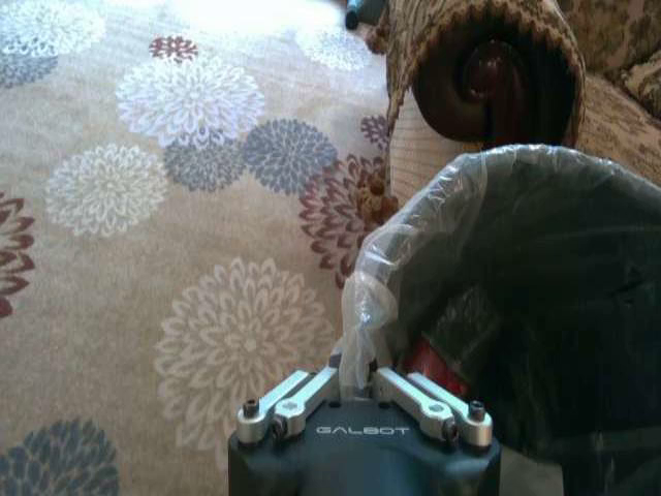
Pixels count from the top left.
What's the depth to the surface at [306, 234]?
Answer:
About 106.9 cm.
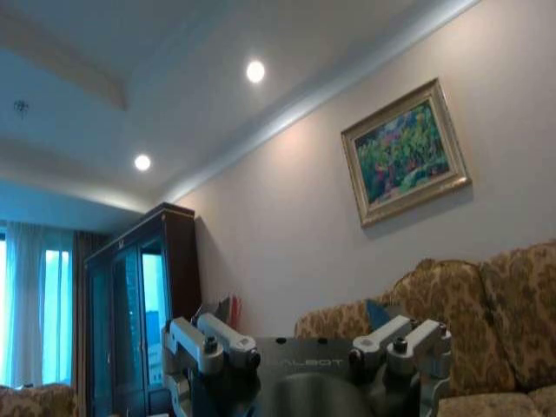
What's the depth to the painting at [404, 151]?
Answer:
About 216.2 cm.
